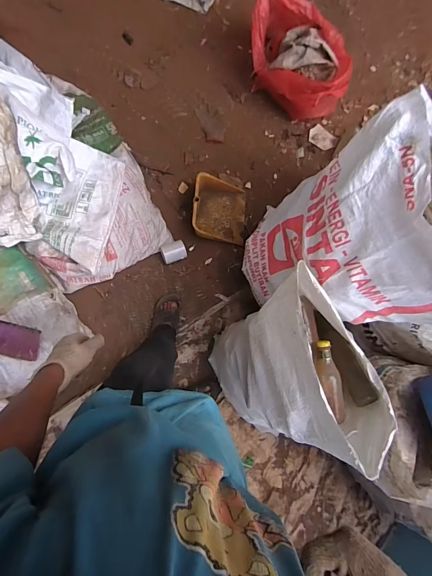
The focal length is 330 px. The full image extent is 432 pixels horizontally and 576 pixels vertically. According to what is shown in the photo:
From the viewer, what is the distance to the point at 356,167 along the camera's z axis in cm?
74.7

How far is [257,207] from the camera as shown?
5.164ft

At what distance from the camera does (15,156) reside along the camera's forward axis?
1049 millimetres

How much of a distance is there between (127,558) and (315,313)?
0.78 meters

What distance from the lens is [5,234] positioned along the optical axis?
1.14 m

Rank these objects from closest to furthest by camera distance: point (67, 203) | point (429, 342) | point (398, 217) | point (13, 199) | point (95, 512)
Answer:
point (95, 512), point (398, 217), point (429, 342), point (13, 199), point (67, 203)

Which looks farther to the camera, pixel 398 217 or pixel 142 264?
pixel 142 264

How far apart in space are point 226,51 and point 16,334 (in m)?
1.65

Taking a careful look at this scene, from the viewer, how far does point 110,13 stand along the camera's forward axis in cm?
161.7

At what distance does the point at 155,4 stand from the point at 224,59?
444mm

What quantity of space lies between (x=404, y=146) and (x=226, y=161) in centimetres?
102.9

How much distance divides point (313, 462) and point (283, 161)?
1394 mm

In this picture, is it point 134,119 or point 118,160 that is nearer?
point 118,160

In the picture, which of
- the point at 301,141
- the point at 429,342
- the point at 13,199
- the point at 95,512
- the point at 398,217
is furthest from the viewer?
the point at 301,141

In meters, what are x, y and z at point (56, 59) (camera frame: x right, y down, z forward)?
(-0.746, -1.069, 1.521)

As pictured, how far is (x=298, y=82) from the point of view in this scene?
1453 mm

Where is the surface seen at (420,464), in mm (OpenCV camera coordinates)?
(556, 481, 887)

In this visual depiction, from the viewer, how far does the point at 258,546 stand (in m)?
0.28

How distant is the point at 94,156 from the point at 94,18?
913 mm

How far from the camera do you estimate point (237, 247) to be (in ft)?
4.96

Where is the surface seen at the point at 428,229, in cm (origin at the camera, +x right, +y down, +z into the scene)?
(43.8, -12.1, 67.0)

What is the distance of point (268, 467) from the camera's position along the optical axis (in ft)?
4.39
